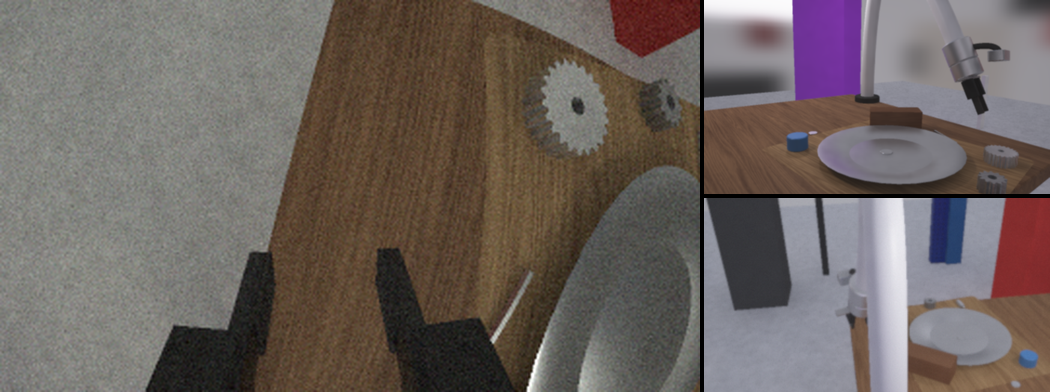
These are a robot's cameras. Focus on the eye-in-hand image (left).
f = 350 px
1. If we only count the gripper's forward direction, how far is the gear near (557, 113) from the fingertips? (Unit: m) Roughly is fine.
About 0.06 metres.
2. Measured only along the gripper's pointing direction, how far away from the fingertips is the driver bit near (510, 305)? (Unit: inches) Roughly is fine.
About 1 inch.
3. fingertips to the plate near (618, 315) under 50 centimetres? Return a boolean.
True
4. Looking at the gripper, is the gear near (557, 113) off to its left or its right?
Right.
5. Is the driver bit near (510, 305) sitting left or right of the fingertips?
Right.
